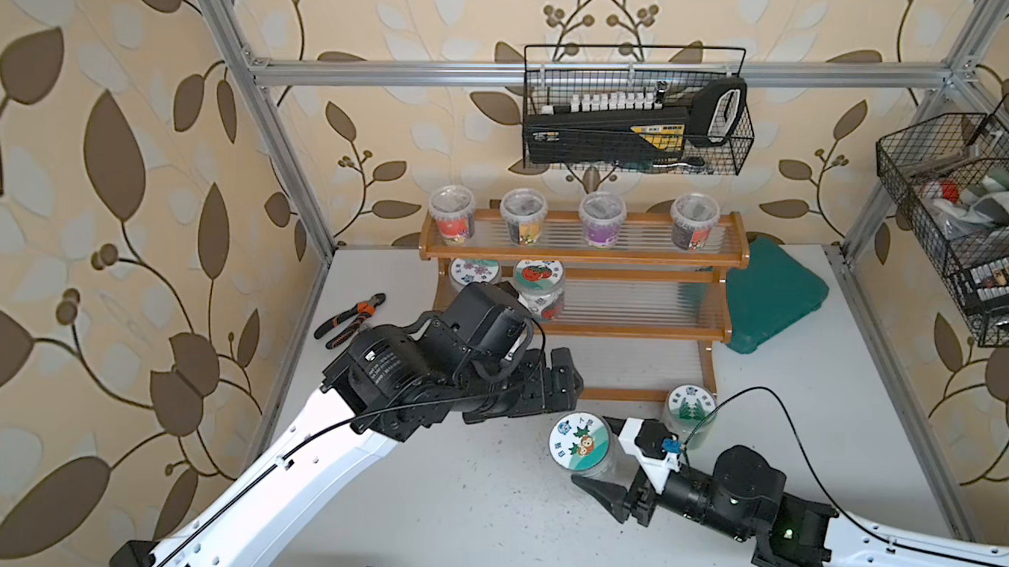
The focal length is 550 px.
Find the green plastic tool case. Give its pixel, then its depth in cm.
(768, 293), 76.4 cm
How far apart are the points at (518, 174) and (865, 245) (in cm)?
77.8
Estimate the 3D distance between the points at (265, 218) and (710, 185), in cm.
88.1
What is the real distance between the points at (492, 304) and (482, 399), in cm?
10.7
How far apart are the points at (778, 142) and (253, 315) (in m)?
1.031
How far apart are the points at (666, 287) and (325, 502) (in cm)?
86.9
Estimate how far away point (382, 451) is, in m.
0.419
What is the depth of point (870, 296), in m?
1.215
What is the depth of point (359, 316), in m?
1.106
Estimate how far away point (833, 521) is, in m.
0.570
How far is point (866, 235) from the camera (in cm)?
121.2
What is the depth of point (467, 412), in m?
0.516
